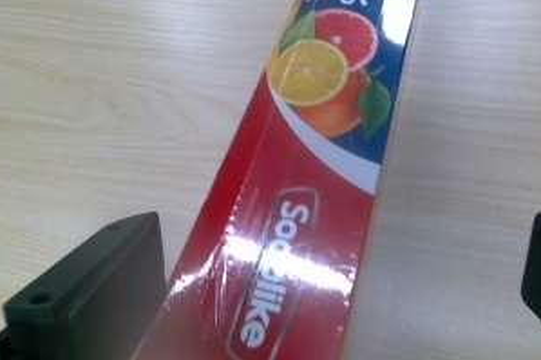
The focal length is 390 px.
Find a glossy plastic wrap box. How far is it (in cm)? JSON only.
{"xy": [241, 344], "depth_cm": 10.0}
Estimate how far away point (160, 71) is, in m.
0.229
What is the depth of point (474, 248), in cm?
16.1
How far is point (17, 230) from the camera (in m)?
0.187
